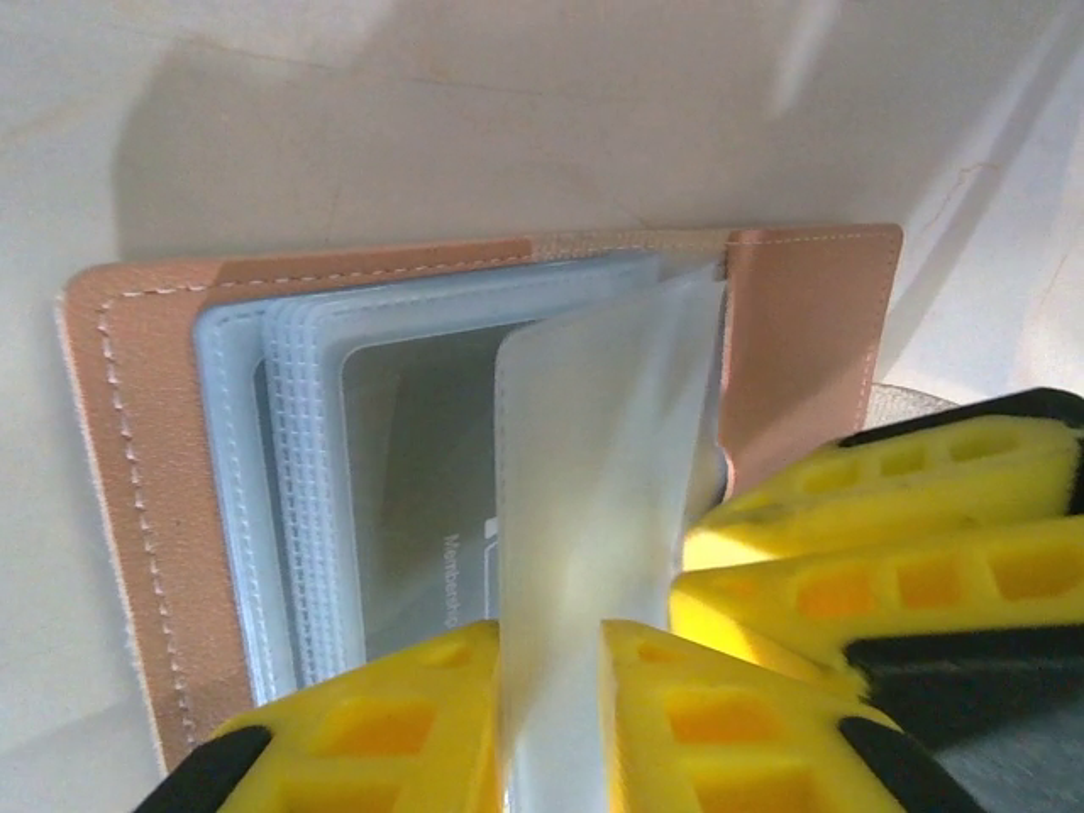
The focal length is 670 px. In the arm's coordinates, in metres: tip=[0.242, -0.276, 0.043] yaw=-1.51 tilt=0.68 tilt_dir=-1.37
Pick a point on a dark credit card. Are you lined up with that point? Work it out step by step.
Dark credit card: pixel (415, 492)
Going straight down, the gripper lands at: (544, 645)
Error right in the image: about -0.013 m
Error up in the image: about 0.025 m
Image right, in the arm's axes = (cos(yaw), sin(yaw)) = (cos(-1.51), sin(-1.51)) = (0.061, -0.998)
Image up, in the arm's axes = (-sin(yaw), cos(yaw)) = (0.998, 0.061)
Move = error right * image right + error up * image up = -0.013 * (0.061, -0.998) + 0.025 * (0.998, 0.061) = (0.024, 0.014) m
Target = tip + move = (0.242, -0.276) + (0.024, 0.014) = (0.266, -0.262) m
Distance to move = sqrt(0.024^2 + 0.014^2) = 0.028 m
Lined up (within 0.02 m)? 0.028 >= 0.02, so no
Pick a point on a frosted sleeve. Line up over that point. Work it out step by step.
Frosted sleeve: pixel (593, 458)
Going straight down, the gripper lands at: (544, 645)
Error right in the image: about 0.013 m
Error up in the image: about 0.023 m
Image right, in the arm's axes = (cos(yaw), sin(yaw)) = (cos(-1.51), sin(-1.51)) = (0.061, -0.998)
Image up, in the arm's axes = (-sin(yaw), cos(yaw)) = (0.998, 0.061)
Move = error right * image right + error up * image up = 0.013 * (0.061, -0.998) + 0.023 * (0.998, 0.061) = (0.024, -0.012) m
Target = tip + move = (0.242, -0.276) + (0.024, -0.012) = (0.266, -0.288) m
Distance to move = sqrt(0.024^2 + (-0.012)^2) = 0.027 m
Lined up already (within 0.02 m)? 0.027 >= 0.02, so no
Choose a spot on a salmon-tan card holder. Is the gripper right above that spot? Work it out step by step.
Salmon-tan card holder: pixel (136, 475)
Going straight down, the gripper lands at: (544, 645)
Error right in the image: about -0.042 m
Error up in the image: about 0.034 m
Image right, in the arm's axes = (cos(yaw), sin(yaw)) = (cos(-1.51), sin(-1.51)) = (0.061, -0.998)
Image up, in the arm's axes = (-sin(yaw), cos(yaw)) = (0.998, 0.061)
Move = error right * image right + error up * image up = -0.042 * (0.061, -0.998) + 0.034 * (0.998, 0.061) = (0.031, 0.044) m
Target = tip + move = (0.242, -0.276) + (0.031, 0.044) = (0.273, -0.232) m
Distance to move = sqrt(0.031^2 + 0.044^2) = 0.054 m
Lined up (within 0.02 m)? 0.054 >= 0.02, so no
